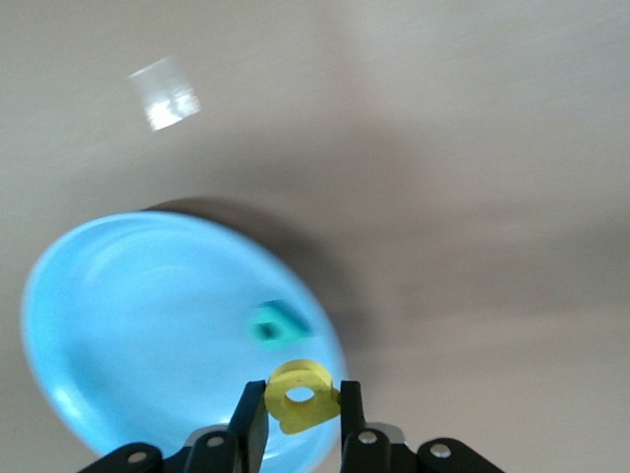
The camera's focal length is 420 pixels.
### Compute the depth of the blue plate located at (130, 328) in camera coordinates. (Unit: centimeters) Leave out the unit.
27.1

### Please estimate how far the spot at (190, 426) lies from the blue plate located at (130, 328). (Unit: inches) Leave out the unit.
3.1

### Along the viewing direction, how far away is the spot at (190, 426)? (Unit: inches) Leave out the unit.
11.3

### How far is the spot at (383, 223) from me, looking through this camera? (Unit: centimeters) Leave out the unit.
21.8

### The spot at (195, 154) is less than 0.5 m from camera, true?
yep

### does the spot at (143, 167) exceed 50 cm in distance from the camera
nope

